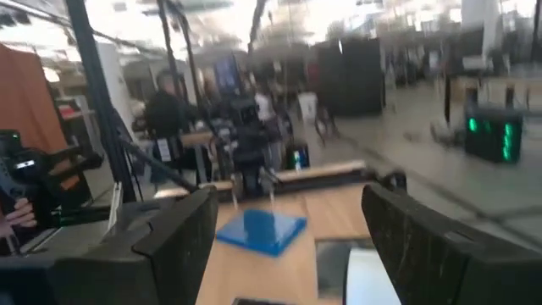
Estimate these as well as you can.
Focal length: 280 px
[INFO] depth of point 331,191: 0.78 m
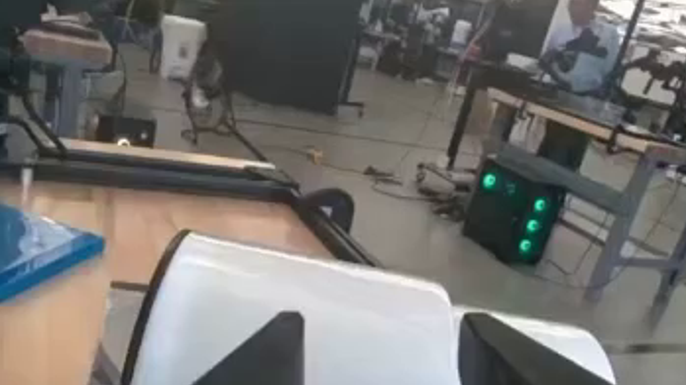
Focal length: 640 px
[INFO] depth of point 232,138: 3.85 m
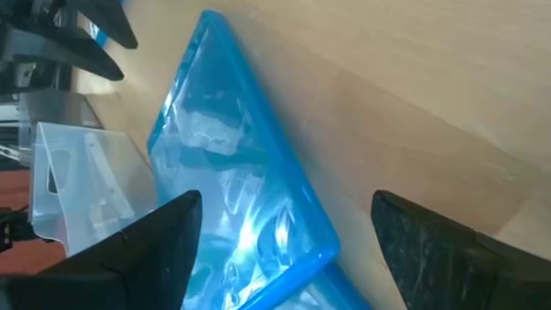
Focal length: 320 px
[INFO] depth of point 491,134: 0.10 m
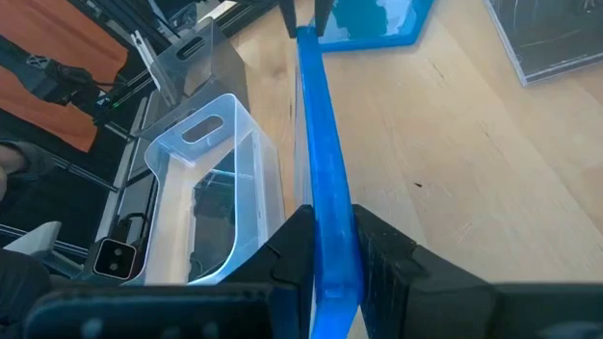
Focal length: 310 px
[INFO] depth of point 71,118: 1.83 m
